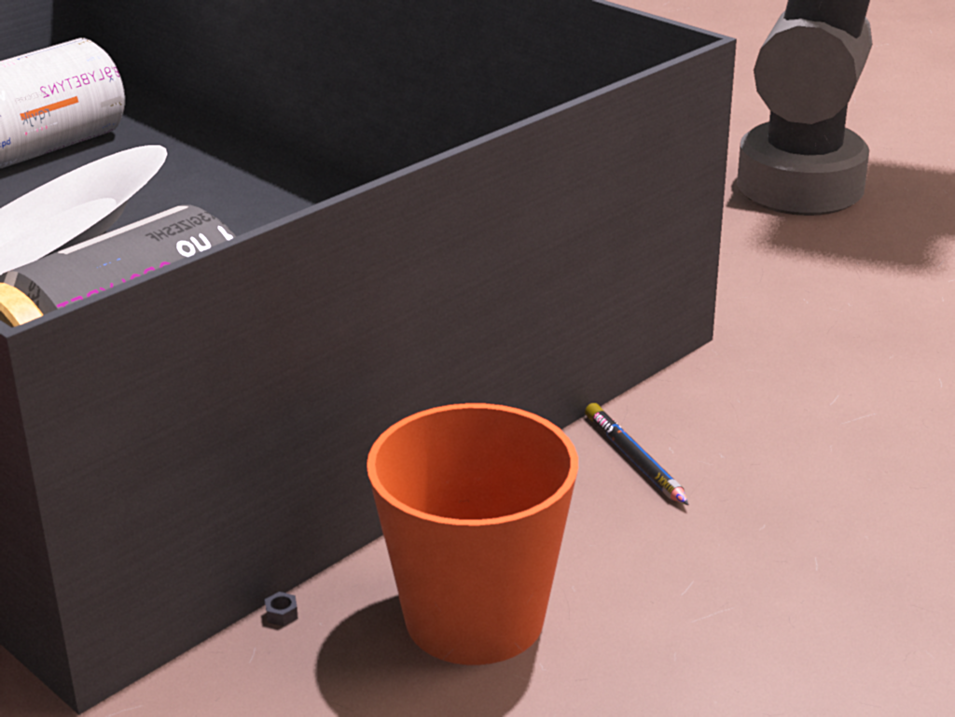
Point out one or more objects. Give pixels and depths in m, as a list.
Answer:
- cup (473, 564): 0.591 m

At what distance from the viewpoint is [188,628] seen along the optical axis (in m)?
0.63

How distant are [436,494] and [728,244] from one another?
35.8 cm

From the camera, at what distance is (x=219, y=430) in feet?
1.99

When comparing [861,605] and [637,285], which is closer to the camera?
[861,605]

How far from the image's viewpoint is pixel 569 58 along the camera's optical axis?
2.753 ft

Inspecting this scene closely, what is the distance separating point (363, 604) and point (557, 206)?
19.7 centimetres

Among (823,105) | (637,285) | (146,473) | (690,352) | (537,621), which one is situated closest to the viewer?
(146,473)

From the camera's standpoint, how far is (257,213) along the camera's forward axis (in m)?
0.98

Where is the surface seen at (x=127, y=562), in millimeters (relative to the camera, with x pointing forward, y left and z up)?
(596, 134, -78)

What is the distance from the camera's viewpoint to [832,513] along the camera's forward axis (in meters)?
0.71

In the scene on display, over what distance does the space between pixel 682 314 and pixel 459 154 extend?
0.21 meters

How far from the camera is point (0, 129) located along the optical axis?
1.00m

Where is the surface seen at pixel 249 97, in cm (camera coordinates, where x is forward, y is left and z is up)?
(107.0, 15.6, 17.9)

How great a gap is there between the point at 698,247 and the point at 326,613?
0.28 metres

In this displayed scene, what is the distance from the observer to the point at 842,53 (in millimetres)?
921

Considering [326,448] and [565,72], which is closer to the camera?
[326,448]

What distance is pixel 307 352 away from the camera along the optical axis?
2.049ft
